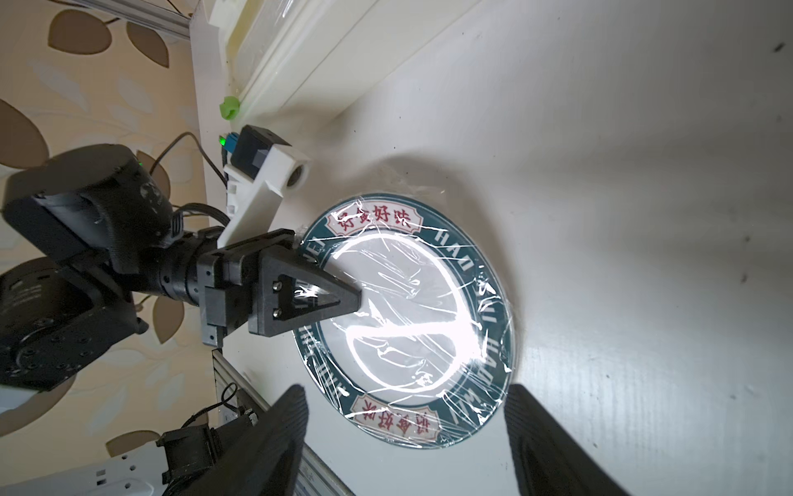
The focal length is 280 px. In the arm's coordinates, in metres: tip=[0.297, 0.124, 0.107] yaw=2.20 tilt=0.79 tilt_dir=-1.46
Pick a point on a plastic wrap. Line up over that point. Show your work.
Plastic wrap: pixel (409, 364)
Going straight down, the gripper lands at: (502, 325)
Gap right in the picture ≈ -0.071 m
Gap up in the picture ≈ -0.048 m
Picture right, in the arm's axes = (cos(yaw), sin(yaw)) = (cos(2.20), sin(2.20)) = (-0.589, 0.808)
Picture up, in the arm's axes = (-sin(yaw), cos(yaw)) = (-0.808, -0.589)
Move = gap right * picture right + gap up * picture up = -0.071 * (-0.589, 0.808) + (-0.048) * (-0.808, -0.589) = (0.081, -0.029) m
Goal = tip + move = (0.297, 0.124) + (0.081, -0.029) = (0.378, 0.095) m
Length of the move = sqrt(0.081^2 + (-0.029)^2) = 0.086 m
Lined up before moving (within 0.02 m)? 0.086 >= 0.02, so no
